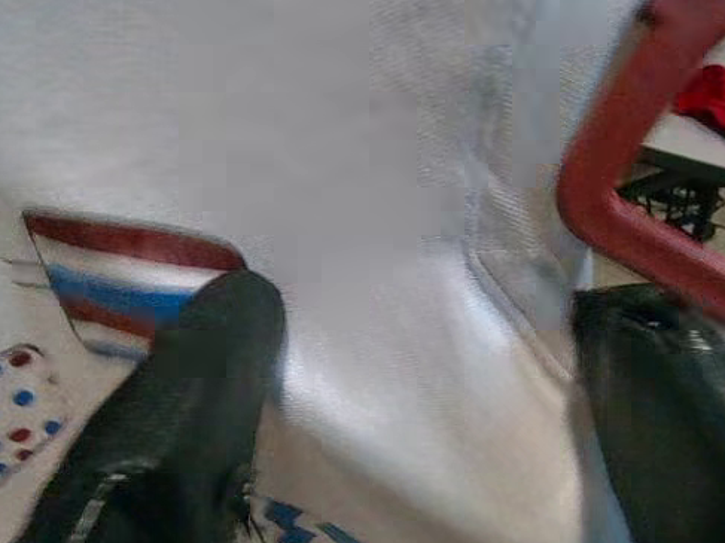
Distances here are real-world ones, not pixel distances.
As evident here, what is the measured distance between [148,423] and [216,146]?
55 mm

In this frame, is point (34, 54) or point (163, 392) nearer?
point (163, 392)

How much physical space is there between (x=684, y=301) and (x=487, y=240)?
0.028 metres

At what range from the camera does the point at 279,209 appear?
10.6 centimetres

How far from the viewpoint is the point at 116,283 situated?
5.06 inches

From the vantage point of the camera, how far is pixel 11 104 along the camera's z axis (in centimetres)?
12.1

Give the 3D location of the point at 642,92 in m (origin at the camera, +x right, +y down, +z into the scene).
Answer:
(0.034, -0.022, 0.072)

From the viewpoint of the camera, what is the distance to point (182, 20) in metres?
0.095

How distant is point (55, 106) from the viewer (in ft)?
0.381

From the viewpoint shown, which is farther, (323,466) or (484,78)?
(323,466)

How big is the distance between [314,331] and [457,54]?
0.173 feet

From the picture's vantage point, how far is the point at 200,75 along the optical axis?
9.9 centimetres

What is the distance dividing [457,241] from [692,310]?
0.034m

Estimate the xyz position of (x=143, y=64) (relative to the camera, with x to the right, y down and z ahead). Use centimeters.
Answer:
(-3.8, -3.5, 10.3)

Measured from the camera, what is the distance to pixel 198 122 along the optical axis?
0.342ft

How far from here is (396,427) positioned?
0.099 m

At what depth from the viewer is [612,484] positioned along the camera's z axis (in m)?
0.086

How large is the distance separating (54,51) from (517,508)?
112 mm

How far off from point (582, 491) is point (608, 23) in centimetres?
6.4

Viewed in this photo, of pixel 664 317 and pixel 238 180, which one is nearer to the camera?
pixel 664 317

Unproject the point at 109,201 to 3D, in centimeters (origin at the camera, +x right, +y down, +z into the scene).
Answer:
(-5.0, -1.4, 12.0)
